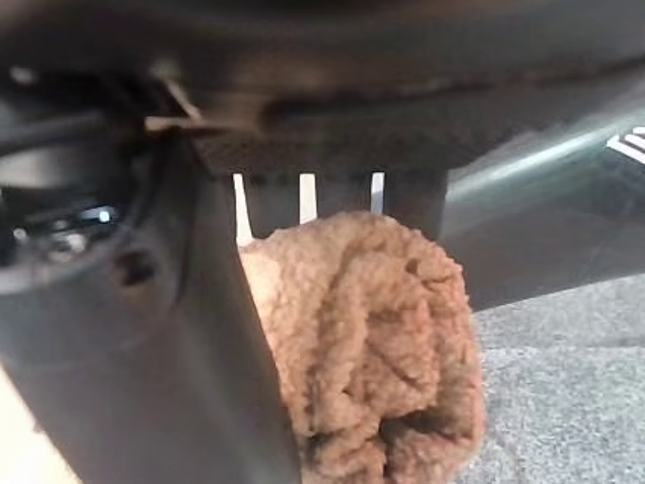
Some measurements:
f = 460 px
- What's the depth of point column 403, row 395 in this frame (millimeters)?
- Maybe 81 mm.
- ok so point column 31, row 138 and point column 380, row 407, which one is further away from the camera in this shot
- Point column 380, row 407, by depth.
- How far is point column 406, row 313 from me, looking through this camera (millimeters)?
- It's about 83 mm away.
